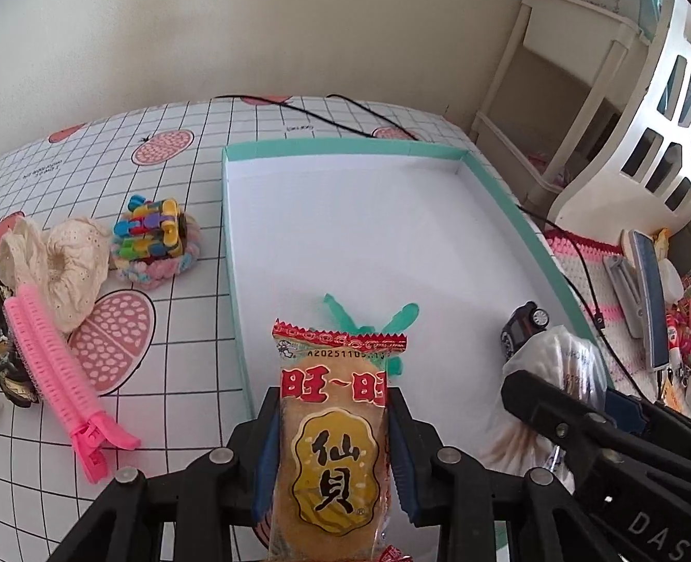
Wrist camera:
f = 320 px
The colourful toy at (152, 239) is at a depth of 164 millimetres.
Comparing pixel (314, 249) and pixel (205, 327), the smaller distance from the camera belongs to pixel (205, 327).
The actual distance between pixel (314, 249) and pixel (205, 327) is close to 85 millimetres.
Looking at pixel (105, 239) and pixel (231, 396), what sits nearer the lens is pixel (231, 396).
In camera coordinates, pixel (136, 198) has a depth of 167 millimetres.
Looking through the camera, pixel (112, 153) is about 251 millimetres away.
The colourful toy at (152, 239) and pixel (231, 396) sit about 104 millimetres from each other.
